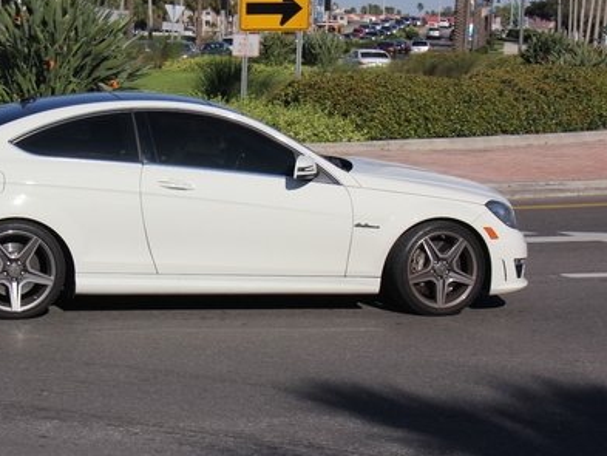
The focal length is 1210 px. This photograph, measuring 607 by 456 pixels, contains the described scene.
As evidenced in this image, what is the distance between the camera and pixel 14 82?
18166 millimetres

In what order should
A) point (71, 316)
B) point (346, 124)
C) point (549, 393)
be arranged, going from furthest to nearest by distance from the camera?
point (346, 124), point (71, 316), point (549, 393)

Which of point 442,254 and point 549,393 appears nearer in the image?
point 549,393

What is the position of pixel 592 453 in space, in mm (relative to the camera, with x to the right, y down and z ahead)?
(1363, 1065, 5835)

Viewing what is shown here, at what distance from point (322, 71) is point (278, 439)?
2103cm

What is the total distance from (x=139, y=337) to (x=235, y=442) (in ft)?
6.80

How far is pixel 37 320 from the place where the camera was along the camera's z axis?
7.89 metres

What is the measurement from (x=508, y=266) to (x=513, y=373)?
4.66 feet

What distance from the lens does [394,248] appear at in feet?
27.2

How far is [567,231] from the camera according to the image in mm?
12732

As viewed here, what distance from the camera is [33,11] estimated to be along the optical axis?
18.2 m

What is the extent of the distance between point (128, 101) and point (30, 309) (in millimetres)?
1554

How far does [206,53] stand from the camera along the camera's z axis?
58950mm

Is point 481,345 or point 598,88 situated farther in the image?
point 598,88

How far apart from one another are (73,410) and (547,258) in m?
6.04

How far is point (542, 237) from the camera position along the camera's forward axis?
12.3 metres

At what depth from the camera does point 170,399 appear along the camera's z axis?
632 centimetres

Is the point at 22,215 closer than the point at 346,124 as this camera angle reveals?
Yes

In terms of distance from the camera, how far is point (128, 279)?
7.84 meters

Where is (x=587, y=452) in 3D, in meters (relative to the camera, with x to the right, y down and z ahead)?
(1.35, 1.06, 5.85)

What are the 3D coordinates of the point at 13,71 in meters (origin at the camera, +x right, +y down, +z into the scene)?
(-4.42, -2.37, 18.14)

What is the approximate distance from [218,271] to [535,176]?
933cm

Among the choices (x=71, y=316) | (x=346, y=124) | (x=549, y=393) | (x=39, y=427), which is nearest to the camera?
(x=39, y=427)
